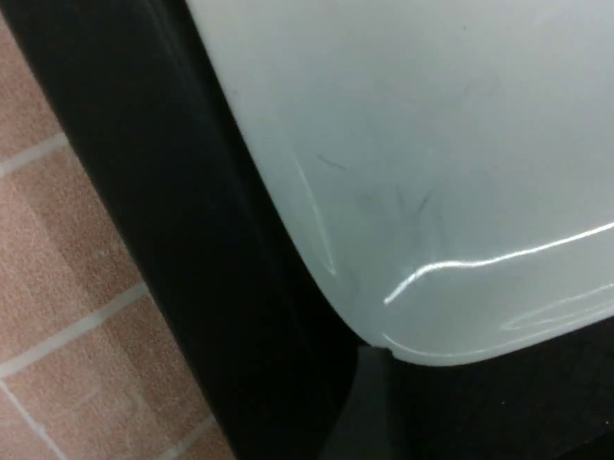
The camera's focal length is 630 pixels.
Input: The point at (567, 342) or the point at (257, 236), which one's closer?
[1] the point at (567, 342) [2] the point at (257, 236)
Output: 2
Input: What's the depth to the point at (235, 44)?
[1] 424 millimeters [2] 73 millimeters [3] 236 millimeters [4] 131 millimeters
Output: 4
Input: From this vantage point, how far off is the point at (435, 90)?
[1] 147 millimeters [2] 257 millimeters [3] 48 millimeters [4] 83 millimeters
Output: 1
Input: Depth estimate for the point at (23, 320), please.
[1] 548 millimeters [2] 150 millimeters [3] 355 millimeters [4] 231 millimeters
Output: 2
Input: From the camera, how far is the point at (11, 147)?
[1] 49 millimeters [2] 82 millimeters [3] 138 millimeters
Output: 3
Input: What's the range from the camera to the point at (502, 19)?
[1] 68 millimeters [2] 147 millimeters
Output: 2
